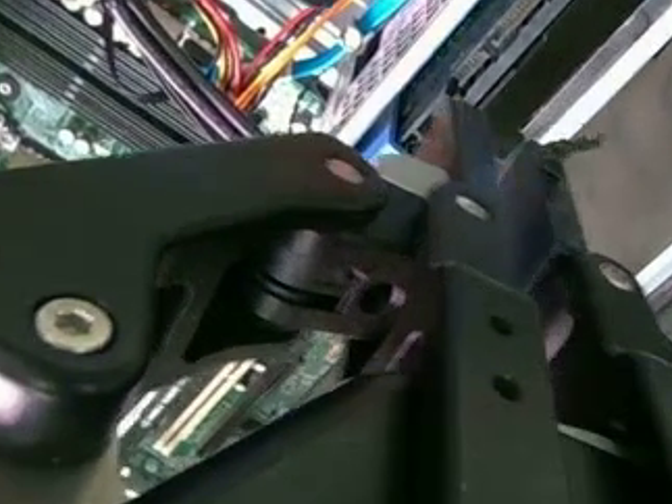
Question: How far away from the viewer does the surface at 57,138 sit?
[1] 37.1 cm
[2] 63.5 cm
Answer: 1

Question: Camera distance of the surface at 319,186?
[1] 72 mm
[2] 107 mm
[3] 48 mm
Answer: 2

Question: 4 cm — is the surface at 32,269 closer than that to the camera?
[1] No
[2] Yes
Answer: 1

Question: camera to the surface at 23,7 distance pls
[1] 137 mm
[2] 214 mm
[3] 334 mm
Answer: 3

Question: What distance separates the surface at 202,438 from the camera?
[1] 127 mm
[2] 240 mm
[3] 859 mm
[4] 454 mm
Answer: 4

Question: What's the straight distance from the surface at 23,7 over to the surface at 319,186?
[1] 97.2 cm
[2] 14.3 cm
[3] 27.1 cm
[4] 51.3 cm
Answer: 3

